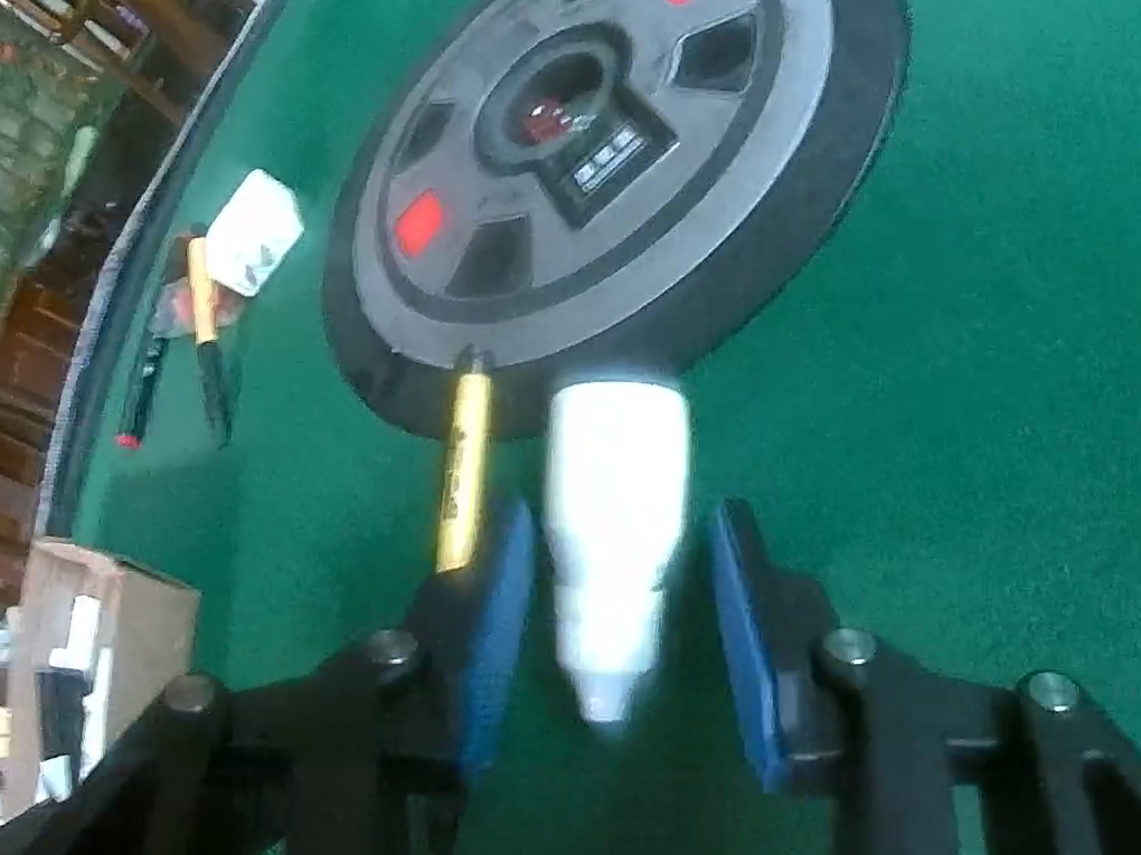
Q1. Teleop here, how wide is the bottle so I can set the jaws?
A1. The real-world width of the bottle is close to 0.022 m.

